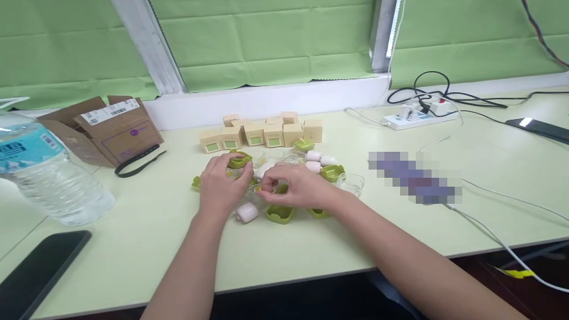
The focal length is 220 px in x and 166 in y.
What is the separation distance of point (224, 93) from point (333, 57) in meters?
0.441

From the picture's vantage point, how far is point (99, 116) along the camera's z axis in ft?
1.641

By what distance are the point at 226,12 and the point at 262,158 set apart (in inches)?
24.04

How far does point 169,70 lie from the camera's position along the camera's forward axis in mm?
641

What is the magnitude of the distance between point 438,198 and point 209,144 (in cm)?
54.9

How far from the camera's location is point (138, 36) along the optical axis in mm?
544

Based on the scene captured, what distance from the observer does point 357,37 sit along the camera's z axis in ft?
2.279

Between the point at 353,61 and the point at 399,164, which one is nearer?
the point at 399,164

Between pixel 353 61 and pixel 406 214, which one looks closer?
pixel 406 214

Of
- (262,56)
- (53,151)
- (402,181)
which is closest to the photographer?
(53,151)

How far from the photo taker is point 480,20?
60.0cm

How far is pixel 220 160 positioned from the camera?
379 mm

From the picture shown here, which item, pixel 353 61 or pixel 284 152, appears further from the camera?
pixel 353 61

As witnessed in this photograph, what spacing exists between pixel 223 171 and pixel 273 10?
682mm

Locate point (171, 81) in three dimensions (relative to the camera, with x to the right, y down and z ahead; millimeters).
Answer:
(-380, -348, 673)

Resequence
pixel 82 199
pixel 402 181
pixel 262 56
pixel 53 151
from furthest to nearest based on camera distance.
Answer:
pixel 262 56 > pixel 402 181 > pixel 82 199 > pixel 53 151

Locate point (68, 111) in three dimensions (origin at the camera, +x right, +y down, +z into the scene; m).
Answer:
(-0.571, -0.167, 0.541)

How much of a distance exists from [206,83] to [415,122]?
2.360 feet

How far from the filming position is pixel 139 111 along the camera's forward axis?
0.578 m

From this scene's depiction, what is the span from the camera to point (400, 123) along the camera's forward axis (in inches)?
25.44

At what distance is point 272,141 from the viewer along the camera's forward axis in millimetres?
599

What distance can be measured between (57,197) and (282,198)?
0.385 meters

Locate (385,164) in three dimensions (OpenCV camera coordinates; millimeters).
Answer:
(226, 11, 512)
